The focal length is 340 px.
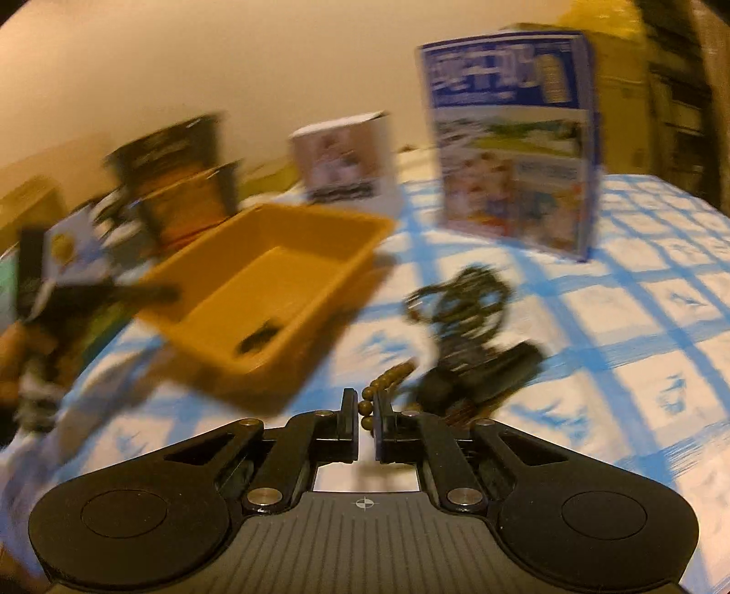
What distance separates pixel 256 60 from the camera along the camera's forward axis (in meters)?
0.973

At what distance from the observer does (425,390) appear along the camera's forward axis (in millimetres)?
219

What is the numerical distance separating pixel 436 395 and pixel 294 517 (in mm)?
172

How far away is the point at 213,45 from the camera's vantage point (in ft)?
2.988

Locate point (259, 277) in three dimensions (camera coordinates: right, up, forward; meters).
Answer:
(-0.132, 0.048, 0.421)

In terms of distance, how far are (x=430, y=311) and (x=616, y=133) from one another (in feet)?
2.639

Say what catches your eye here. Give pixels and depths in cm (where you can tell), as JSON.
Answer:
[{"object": "brown wooden bead bracelet", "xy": [393, 375]}, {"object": "black watch", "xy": [483, 374], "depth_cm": 21.4}, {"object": "tray", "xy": [273, 273], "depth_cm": 42.7}, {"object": "dark bead necklace", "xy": [465, 292]}, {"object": "blue checked cloth", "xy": [639, 320], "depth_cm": 24.9}]

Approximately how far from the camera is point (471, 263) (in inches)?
15.38

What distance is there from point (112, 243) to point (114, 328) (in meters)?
0.391

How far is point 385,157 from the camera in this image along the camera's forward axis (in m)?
0.470

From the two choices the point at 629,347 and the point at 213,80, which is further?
the point at 213,80

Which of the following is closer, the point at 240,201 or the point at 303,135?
the point at 303,135

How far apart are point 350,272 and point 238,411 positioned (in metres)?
0.158

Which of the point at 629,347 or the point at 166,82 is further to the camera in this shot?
the point at 166,82

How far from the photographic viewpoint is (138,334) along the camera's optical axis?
0.412 m

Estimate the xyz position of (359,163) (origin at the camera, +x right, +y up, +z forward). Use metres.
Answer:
(-0.006, 0.215, 0.450)

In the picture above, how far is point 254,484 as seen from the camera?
0.197 ft

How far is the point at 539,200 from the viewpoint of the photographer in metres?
0.358
